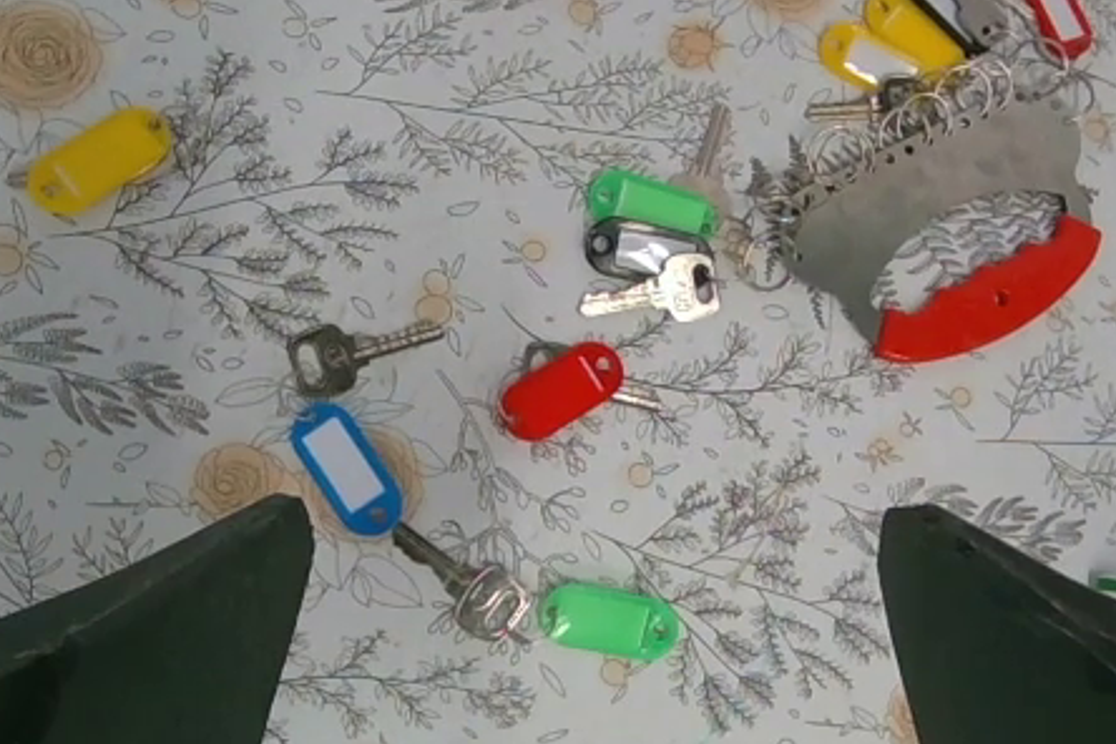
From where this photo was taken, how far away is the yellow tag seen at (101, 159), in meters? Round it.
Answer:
0.32 m
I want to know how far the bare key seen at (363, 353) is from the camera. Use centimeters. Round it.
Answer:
33 cm
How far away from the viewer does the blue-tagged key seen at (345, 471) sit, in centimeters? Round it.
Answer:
32 cm
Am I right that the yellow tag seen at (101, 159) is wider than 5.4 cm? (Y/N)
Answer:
N
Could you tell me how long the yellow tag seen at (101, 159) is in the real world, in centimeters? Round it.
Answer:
5 cm
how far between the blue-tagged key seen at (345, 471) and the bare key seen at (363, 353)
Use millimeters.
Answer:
41 mm
